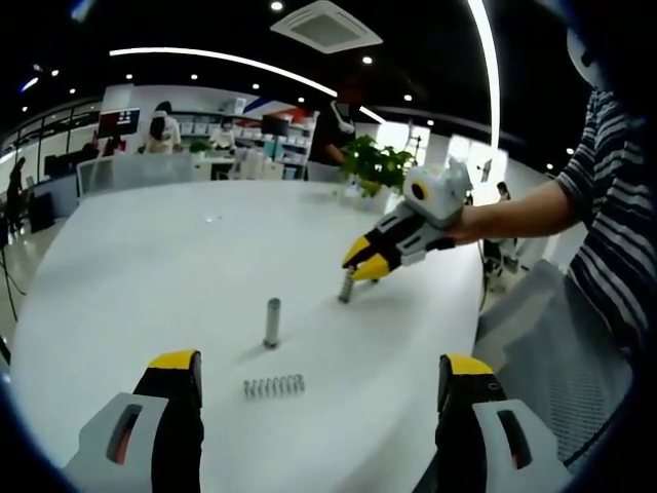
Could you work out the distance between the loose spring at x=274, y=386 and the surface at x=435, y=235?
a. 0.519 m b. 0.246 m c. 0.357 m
b.
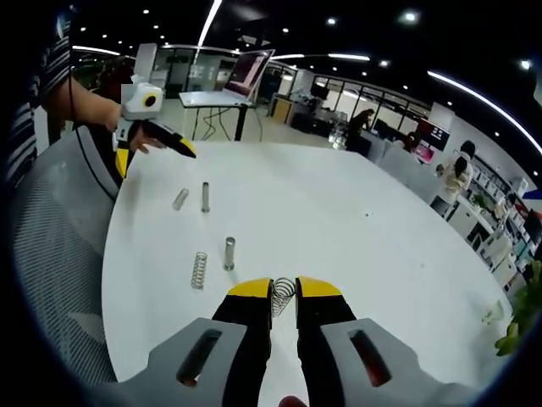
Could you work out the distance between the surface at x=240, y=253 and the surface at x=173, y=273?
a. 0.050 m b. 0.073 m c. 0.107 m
c.
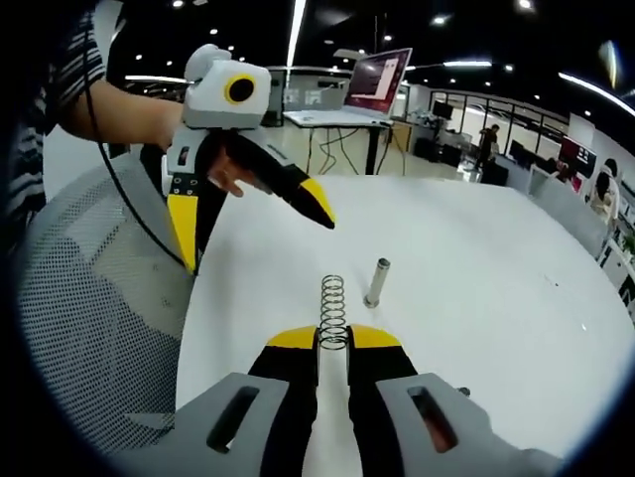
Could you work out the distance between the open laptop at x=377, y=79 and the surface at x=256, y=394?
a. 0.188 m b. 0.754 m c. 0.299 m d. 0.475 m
b.
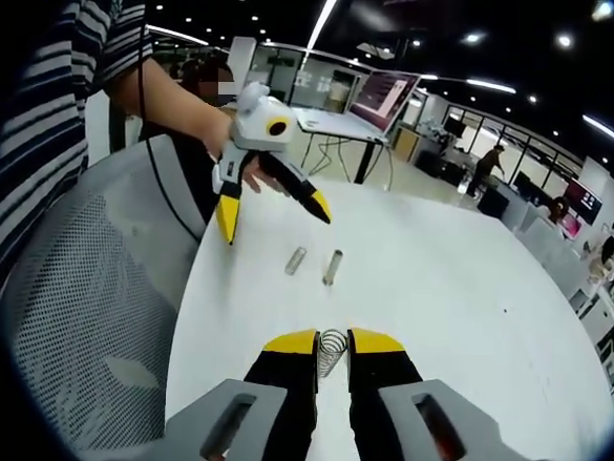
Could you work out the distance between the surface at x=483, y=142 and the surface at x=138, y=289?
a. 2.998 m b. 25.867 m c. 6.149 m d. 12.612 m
c.
